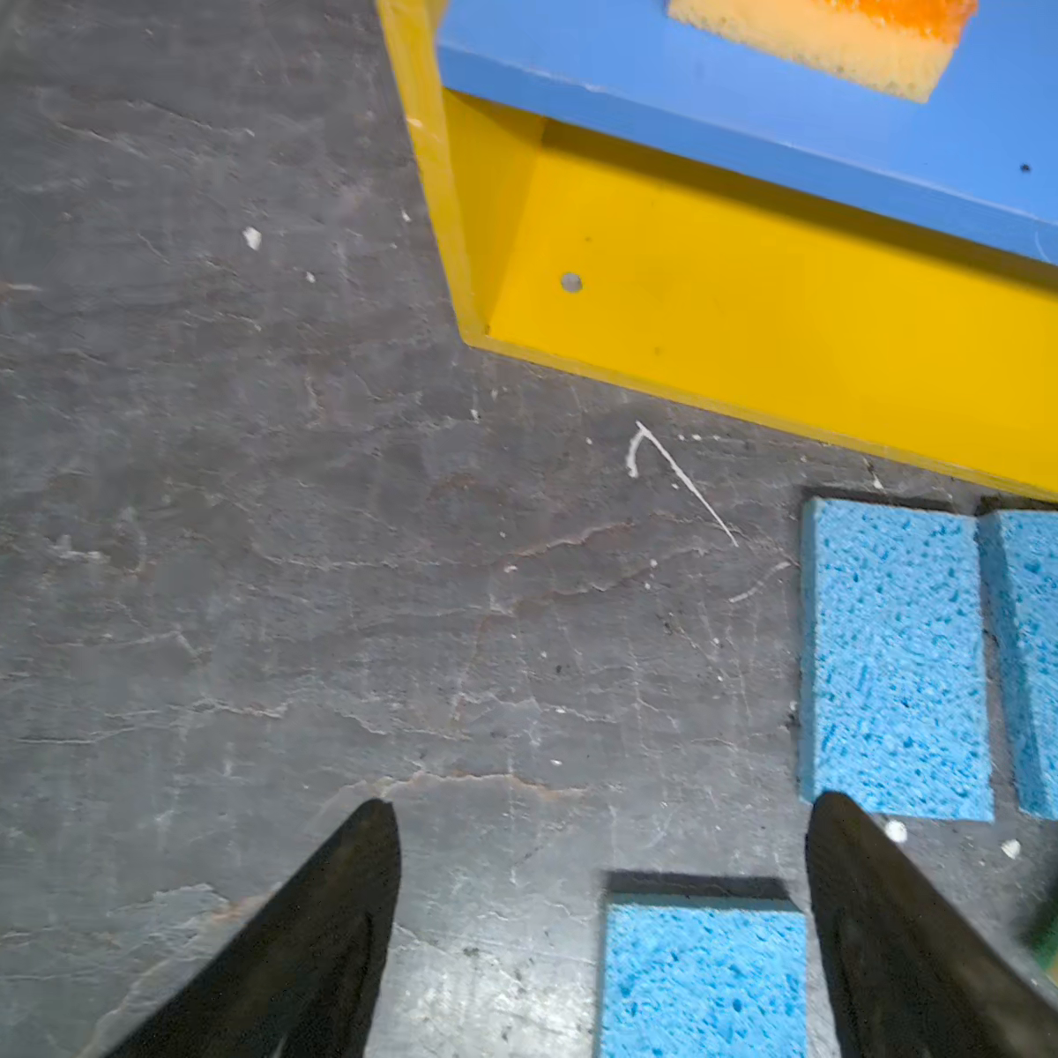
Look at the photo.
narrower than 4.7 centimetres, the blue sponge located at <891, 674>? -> No
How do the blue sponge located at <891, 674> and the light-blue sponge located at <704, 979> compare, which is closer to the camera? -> The light-blue sponge
